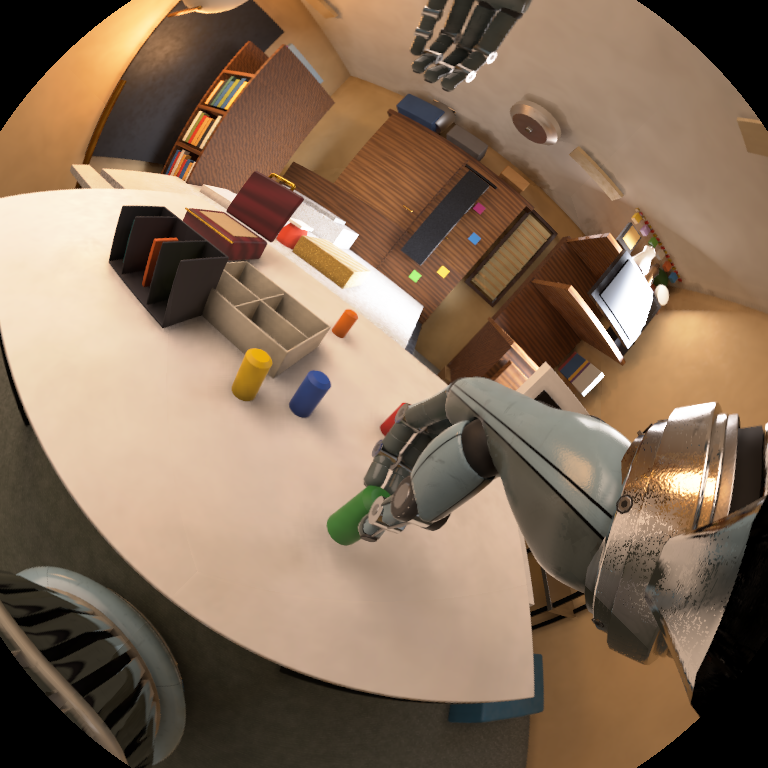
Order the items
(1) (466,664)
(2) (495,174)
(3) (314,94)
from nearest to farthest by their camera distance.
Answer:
(1) (466,664) → (3) (314,94) → (2) (495,174)

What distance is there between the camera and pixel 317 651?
5.18 inches

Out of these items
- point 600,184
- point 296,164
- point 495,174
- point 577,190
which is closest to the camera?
point 600,184

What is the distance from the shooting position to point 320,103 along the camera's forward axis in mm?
1569

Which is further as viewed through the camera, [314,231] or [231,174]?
[314,231]

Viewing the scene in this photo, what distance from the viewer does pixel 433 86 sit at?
1585 millimetres

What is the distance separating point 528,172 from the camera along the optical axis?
215.9cm

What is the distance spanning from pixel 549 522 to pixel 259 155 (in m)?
2.814

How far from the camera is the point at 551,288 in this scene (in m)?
1.965

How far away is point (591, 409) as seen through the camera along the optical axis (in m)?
1.907

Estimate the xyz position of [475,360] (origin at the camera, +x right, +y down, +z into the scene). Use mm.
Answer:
(821, -211, 2389)

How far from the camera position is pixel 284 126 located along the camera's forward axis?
5.106 ft

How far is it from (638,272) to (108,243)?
269.7 centimetres

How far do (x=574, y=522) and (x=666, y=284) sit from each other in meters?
3.036

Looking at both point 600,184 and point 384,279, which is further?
point 384,279

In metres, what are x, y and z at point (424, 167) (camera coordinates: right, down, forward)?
(0.431, -2.302, 2.297)

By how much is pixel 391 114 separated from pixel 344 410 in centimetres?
351.0

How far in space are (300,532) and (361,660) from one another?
125 mm

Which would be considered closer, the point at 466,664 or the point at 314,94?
the point at 466,664

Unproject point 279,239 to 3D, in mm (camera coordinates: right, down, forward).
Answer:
(-636, -880, 1447)

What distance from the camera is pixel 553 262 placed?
226.7 cm

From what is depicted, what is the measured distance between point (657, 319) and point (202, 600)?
3052mm

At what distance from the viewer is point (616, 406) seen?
1.652 metres
